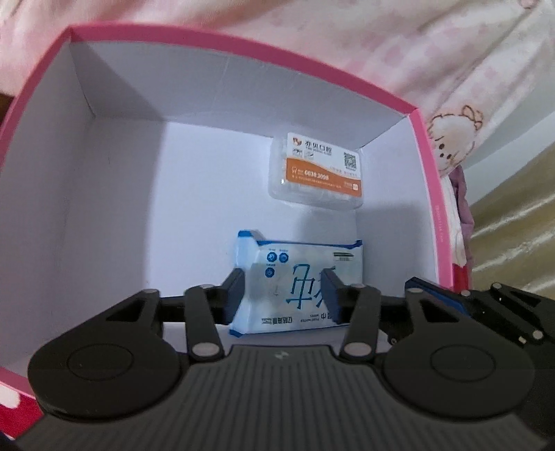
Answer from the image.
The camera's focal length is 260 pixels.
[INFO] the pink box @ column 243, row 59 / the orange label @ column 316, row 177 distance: 4.4 inches
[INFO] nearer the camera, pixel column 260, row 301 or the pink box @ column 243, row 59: the pink box @ column 243, row 59
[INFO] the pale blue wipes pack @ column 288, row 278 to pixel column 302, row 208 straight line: 2.7 inches
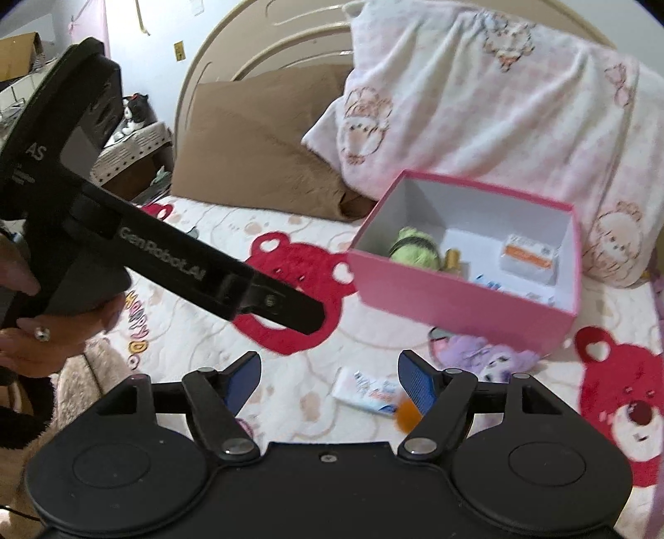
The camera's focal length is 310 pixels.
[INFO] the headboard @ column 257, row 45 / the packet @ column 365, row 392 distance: 32.9 inches
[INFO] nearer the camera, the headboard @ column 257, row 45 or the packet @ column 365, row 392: the packet
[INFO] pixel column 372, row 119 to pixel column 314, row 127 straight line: 4.6 inches
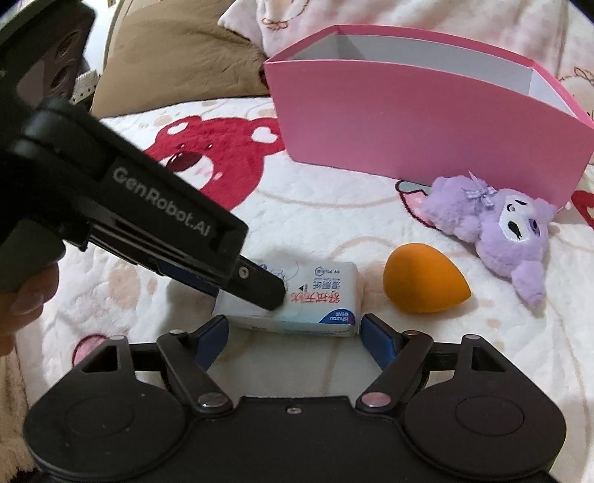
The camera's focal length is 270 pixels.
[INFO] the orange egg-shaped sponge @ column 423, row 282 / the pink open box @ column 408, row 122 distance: 5.0 inches
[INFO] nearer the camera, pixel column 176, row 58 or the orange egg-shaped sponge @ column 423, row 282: the orange egg-shaped sponge @ column 423, row 282
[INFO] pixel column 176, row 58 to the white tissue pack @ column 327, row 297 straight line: 21.0 inches
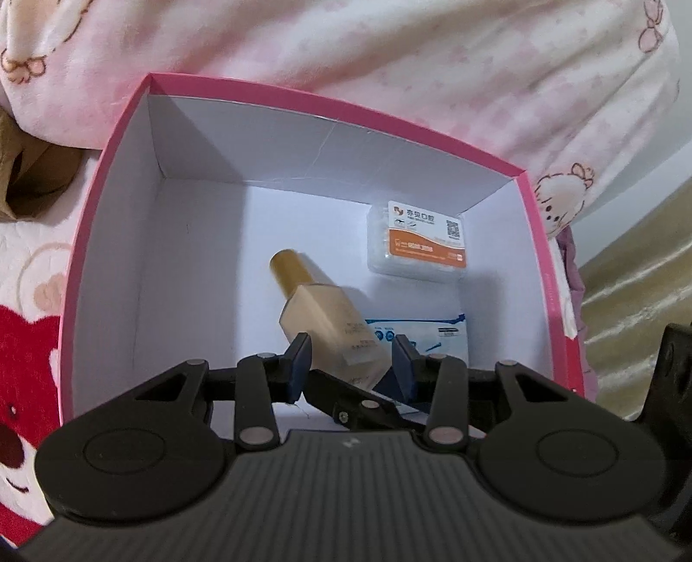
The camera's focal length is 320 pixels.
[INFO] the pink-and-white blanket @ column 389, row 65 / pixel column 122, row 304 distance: 8.7 inches
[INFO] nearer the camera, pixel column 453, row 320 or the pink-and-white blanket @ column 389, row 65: the pink-and-white blanket @ column 389, row 65
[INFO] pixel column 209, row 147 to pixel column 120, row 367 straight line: 6.0 inches
